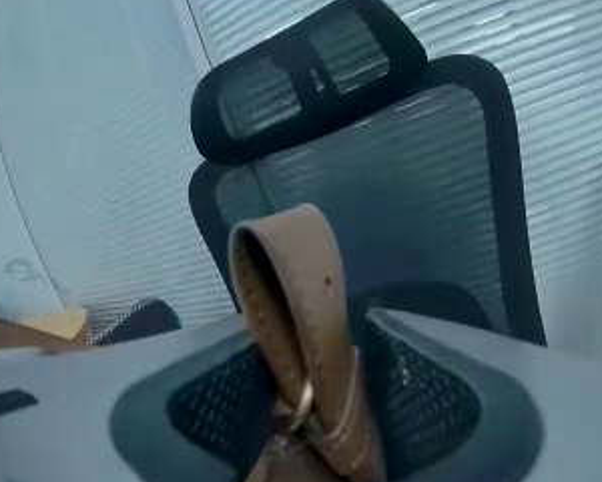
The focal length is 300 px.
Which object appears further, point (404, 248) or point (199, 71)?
point (199, 71)

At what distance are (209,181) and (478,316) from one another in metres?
0.476

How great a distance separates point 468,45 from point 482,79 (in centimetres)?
13.8

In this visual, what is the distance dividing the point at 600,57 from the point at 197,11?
79.9 cm

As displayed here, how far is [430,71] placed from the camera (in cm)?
34.5

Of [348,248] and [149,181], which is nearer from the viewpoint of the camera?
[348,248]

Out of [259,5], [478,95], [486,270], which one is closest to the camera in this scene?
[478,95]

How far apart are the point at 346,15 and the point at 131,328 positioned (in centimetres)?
64.6

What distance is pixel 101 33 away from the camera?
589 mm

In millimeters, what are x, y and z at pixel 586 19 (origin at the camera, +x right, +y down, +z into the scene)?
(498, -345, 294)

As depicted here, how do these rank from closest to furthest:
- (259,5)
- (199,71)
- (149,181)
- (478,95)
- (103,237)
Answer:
1. (478,95)
2. (259,5)
3. (199,71)
4. (149,181)
5. (103,237)

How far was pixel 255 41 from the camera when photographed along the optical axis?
1.616ft

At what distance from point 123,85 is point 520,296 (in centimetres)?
90.7

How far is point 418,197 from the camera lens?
1.336 ft

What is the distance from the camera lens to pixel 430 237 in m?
0.411

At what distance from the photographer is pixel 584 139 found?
38.9 cm

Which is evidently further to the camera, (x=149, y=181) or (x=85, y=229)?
(x=85, y=229)

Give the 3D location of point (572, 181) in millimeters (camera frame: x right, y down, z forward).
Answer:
(495, -77, 428)

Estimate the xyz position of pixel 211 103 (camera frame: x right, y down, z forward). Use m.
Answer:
(-0.145, -0.208, 0.432)

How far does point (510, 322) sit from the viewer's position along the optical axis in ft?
1.247

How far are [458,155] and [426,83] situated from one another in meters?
0.112

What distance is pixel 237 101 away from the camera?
1.440 ft

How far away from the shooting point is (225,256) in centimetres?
53.5
